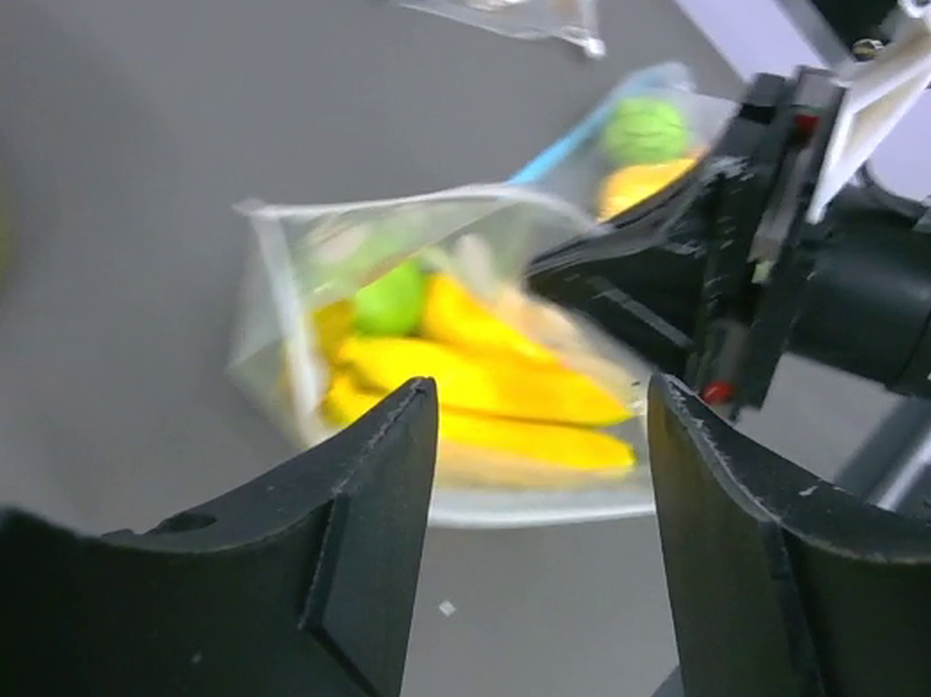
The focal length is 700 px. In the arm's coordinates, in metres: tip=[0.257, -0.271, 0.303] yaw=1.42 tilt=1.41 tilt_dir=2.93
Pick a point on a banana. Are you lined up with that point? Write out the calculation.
Banana: pixel (516, 389)
Spot straight below the gripper: (350, 580)
Gap right in the picture ≈ 0.064 m
Gap up in the picture ≈ 0.090 m
Picture right, in the arm's axes = (cos(yaw), sin(yaw)) = (cos(1.42), sin(1.42)) = (0.150, 0.989)
Picture up, in the arm's axes = (-sin(yaw), cos(yaw)) = (-0.989, 0.150)
Move = gap right · picture right + gap up · picture up = 0.064 · (0.150, 0.989) + 0.090 · (-0.989, 0.150) = (-0.079, 0.077) m
Goal = tip + move = (0.257, -0.271) + (-0.079, 0.077) = (0.178, -0.194) m
Length of the move = √((-0.079)² + 0.077²) = 0.110 m
Lined up (within 0.02 m)? 0.110 ≥ 0.02, so no
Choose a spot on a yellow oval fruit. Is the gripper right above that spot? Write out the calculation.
Yellow oval fruit: pixel (630, 185)
Spot straight below the gripper: (350, 580)
Gap right in the picture ≈ 0.159 m
Gap up in the picture ≈ 0.280 m
Picture right, in the arm's axes = (cos(yaw), sin(yaw)) = (cos(1.42), sin(1.42)) = (0.150, 0.989)
Picture up, in the arm's axes = (-sin(yaw), cos(yaw)) = (-0.989, 0.150)
Move = gap right · picture right + gap up · picture up = 0.159 · (0.150, 0.989) + 0.280 · (-0.989, 0.150) = (-0.253, 0.199) m
Goal = tip + move = (0.257, -0.271) + (-0.253, 0.199) = (0.004, -0.072) m
Length of the move = √((-0.253)² + 0.199²) = 0.322 m
Lined up (within 0.02 m)? 0.322 ≥ 0.02, so no
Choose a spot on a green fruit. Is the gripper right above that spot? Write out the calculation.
Green fruit: pixel (646, 132)
Spot straight below the gripper: (350, 580)
Gap right in the picture ≈ 0.173 m
Gap up in the picture ≈ 0.334 m
Picture right, in the arm's axes = (cos(yaw), sin(yaw)) = (cos(1.42), sin(1.42)) = (0.150, 0.989)
Picture up, in the arm's axes = (-sin(yaw), cos(yaw)) = (-0.989, 0.150)
Move = gap right · picture right + gap up · picture up = 0.173 · (0.150, 0.989) + 0.334 · (-0.989, 0.150) = (-0.304, 0.221) m
Goal = tip + move = (0.257, -0.271) + (-0.304, 0.221) = (-0.047, -0.050) m
Length of the move = √((-0.304)² + 0.221²) = 0.376 m
Lined up (within 0.02 m)? 0.376 ≥ 0.02, so no
